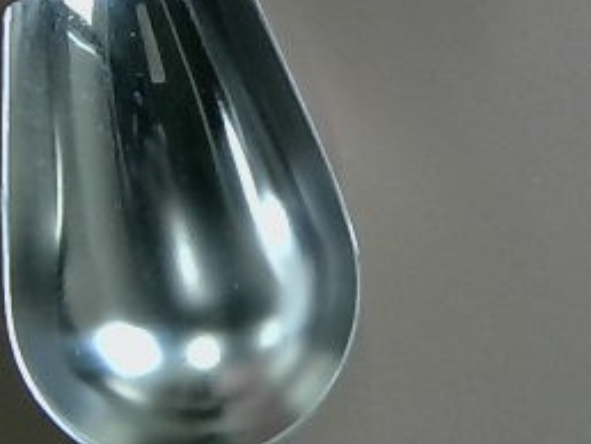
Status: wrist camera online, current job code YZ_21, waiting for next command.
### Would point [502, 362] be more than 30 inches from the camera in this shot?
no

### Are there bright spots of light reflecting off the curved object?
Yes, several bright spots of light gleam on it.

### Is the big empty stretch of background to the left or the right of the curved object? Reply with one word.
Right

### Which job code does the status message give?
Job code YZ_21

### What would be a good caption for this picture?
The rounded end of a shiny metal scoop against a plain greyish-brown background.

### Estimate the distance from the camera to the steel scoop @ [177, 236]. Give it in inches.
12.3 inches

